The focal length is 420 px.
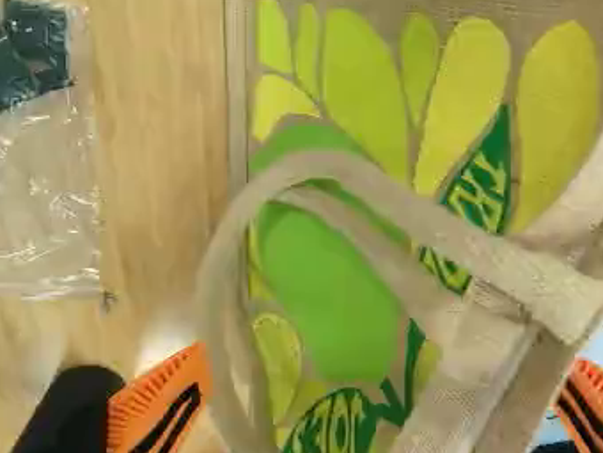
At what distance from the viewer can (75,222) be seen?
0.395 meters

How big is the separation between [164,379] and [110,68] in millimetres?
273

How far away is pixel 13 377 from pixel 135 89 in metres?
0.304

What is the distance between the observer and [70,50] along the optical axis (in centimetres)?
34.3

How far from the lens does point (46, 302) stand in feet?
1.382

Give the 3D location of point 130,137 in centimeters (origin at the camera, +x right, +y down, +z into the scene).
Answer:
(-13.1, -6.8, 37.2)

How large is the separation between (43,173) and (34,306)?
0.415 feet

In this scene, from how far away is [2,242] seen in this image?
0.396 m

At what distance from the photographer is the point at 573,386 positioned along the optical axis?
5.41 inches

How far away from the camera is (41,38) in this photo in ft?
1.098

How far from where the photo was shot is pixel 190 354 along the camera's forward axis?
0.563 ft

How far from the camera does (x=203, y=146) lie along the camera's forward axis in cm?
38.3

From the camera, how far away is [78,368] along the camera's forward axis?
0.448m

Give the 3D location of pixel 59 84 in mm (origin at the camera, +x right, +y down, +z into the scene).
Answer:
(-169, -100, 349)

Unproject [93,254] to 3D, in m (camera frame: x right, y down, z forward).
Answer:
(-0.177, 0.026, 0.408)
